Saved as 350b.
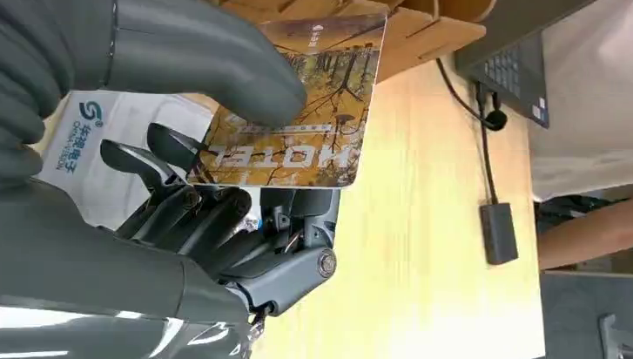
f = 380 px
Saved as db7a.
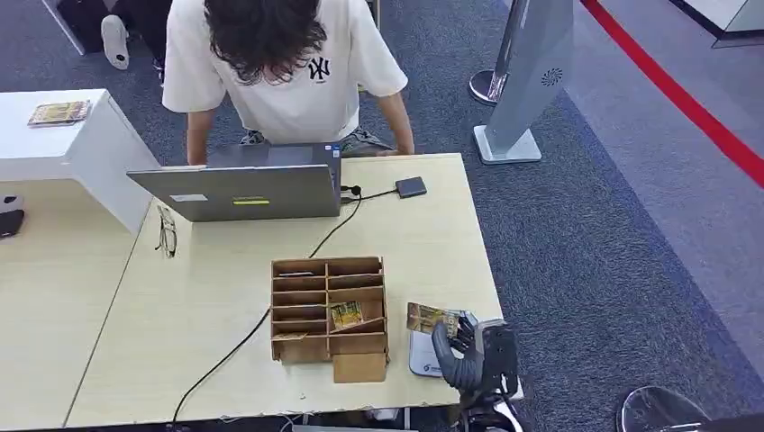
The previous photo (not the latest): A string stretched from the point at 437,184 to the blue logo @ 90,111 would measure 0.346 metres.
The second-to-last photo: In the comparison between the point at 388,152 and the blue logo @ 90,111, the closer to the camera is the blue logo @ 90,111.
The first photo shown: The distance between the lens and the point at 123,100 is 0.207 metres.
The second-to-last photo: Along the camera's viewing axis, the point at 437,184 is 0.425 metres out.
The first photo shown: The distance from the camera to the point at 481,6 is 0.225 metres.
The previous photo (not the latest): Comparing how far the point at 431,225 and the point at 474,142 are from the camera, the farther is the point at 474,142.
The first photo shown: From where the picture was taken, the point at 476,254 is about 0.463 metres away.
